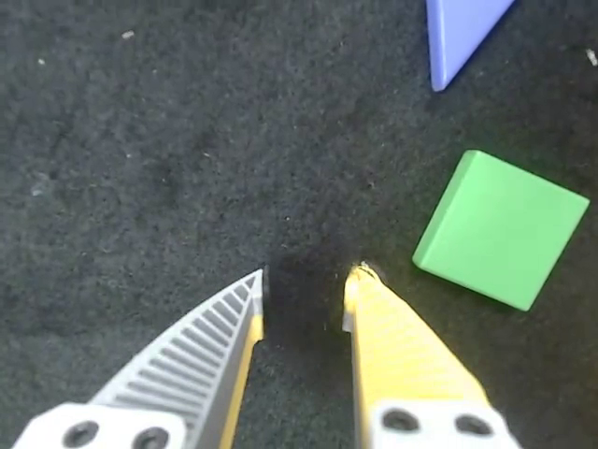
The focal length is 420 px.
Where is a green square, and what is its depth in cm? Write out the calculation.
Location: (500, 229)
Opposite edges: (439, 204), (558, 258)
Size in pixels = sqrt((558 - 439)^2 + (258 - 204)^2) = 131 px
Physical size: about 3.9 cm
Depth = focal length * physical size / size in pixels = 420 * 3.9 / 131 = 12.5 cm
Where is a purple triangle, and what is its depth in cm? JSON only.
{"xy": [462, 32], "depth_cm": 11.9}
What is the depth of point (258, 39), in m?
0.126
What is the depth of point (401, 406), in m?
0.073
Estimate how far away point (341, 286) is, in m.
0.142
